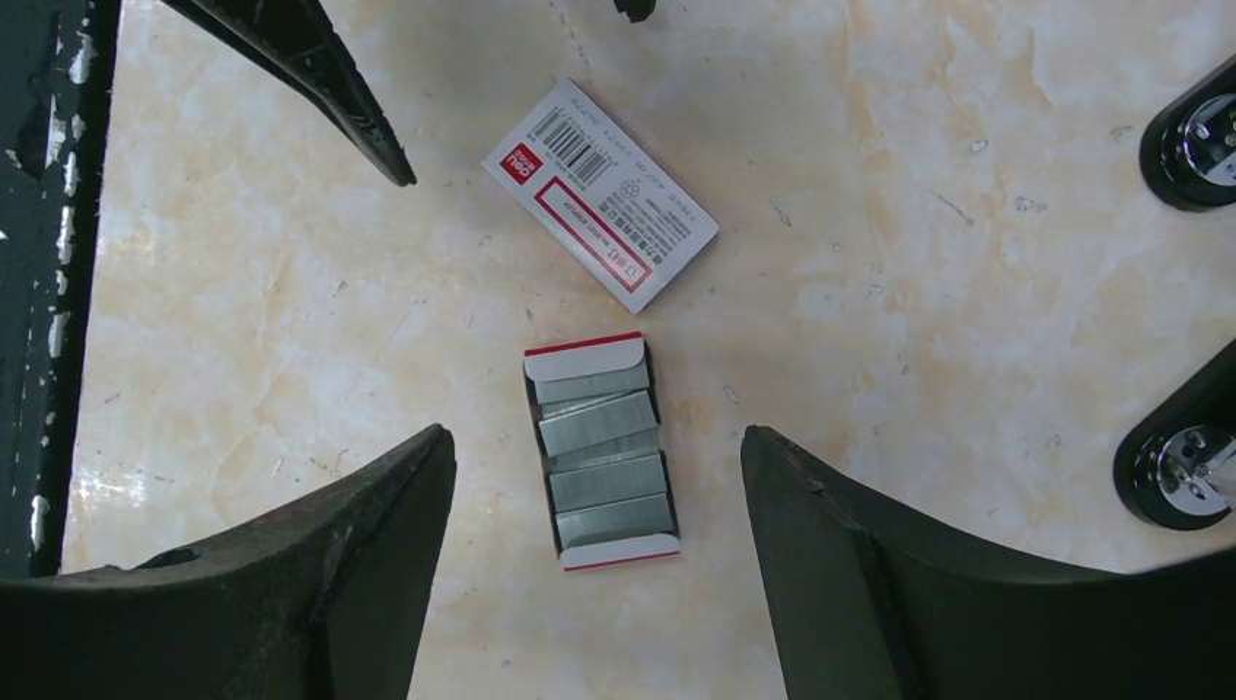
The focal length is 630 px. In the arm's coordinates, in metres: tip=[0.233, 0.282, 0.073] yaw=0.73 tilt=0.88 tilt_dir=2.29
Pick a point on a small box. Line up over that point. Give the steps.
Small box: pixel (598, 423)
Spot straight below the gripper: (603, 420)
Gap right in the picture ~ -0.001 m
Gap up in the picture ~ -0.001 m
Picture right, in the arm's axes = (cos(yaw), sin(yaw)) = (cos(0.73), sin(0.73)) = (0.745, 0.667)
Picture up, in the arm's axes = (-sin(yaw), cos(yaw)) = (-0.667, 0.745)
Move = gap right * picture right + gap up * picture up = -0.001 * (0.745, 0.667) + (-0.001) * (-0.667, 0.745) = (0.000, -0.001) m
Goal = tip + move = (0.233, 0.282) + (0.000, -0.001) = (0.233, 0.281) m
Length of the move = sqrt(0.000**2 + (-0.001)**2) = 0.001 m
Lined up already (within 0.02 m)? 0.001 < 0.02, so yes
